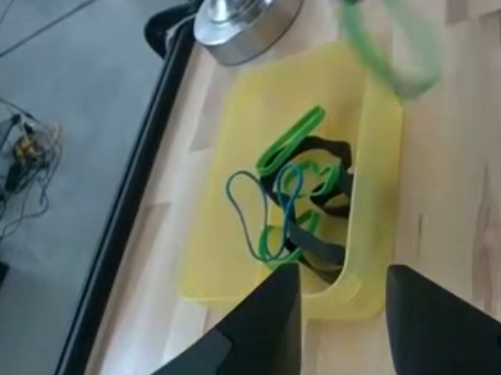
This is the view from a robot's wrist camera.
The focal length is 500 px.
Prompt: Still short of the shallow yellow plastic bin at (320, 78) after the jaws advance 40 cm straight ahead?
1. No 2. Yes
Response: 1.

